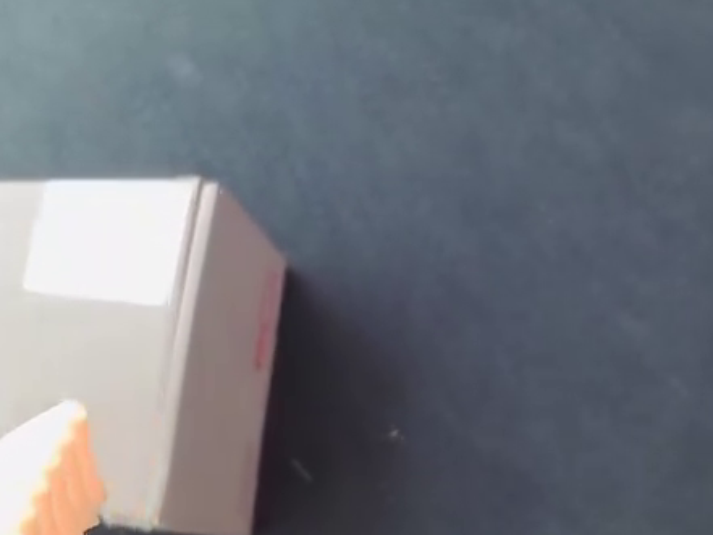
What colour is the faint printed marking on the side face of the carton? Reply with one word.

Red

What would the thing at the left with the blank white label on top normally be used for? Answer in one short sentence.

It is normally used for storing or shipping items.

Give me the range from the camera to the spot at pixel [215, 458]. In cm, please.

32.3 cm

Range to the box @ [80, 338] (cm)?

29.7 cm

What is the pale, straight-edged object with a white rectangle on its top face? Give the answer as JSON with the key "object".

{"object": "box"}

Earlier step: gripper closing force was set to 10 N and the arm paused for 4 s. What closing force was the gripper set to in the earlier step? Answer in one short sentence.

The gripper closing force was set to 10 N.

